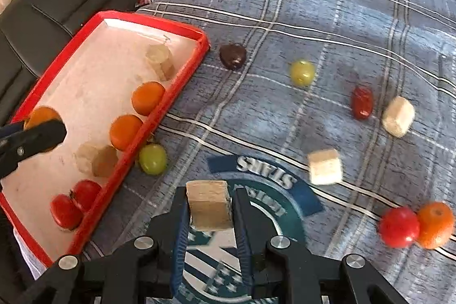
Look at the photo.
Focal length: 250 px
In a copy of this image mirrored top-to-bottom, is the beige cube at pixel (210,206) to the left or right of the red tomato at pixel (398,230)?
Left
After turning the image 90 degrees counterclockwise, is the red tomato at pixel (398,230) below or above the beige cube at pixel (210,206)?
Above
